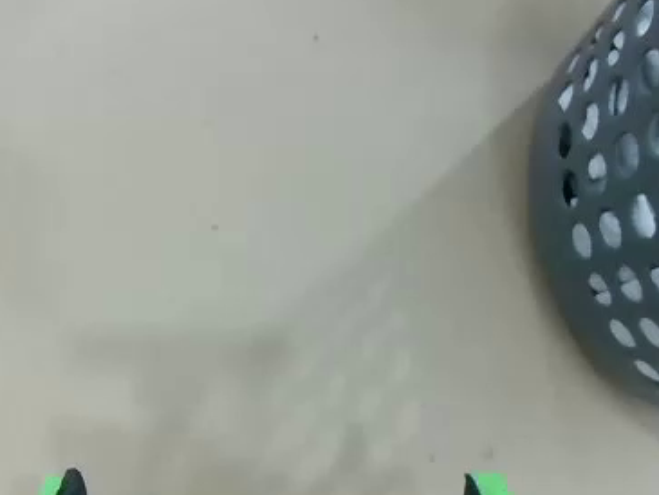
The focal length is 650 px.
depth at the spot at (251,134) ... 26.2 centimeters
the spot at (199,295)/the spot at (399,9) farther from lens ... The spot at (399,9)
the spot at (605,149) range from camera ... 21.3 centimeters
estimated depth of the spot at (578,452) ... 27.2 centimeters
